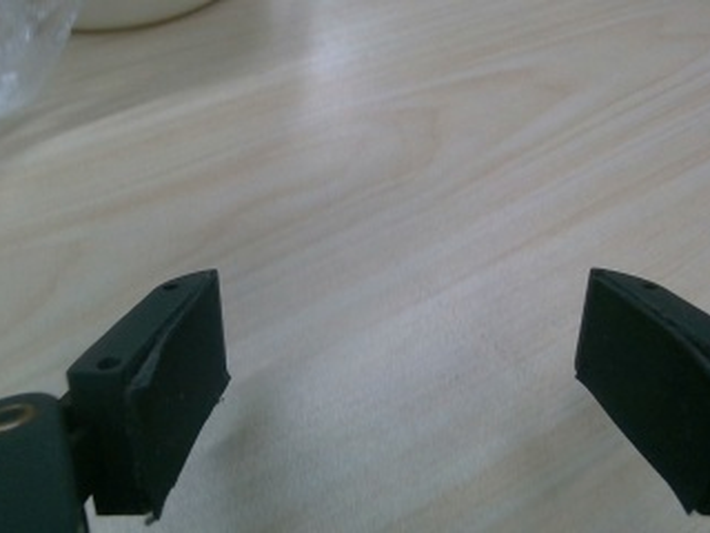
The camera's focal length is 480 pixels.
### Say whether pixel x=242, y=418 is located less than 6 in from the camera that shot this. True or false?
True.

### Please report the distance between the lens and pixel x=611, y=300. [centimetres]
8.5 cm.

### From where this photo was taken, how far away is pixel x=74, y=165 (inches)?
6.4 in.

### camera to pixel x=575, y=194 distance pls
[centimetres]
16.0 cm.

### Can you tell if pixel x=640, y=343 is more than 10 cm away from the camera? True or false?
False.

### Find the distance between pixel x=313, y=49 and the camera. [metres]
0.196 m.

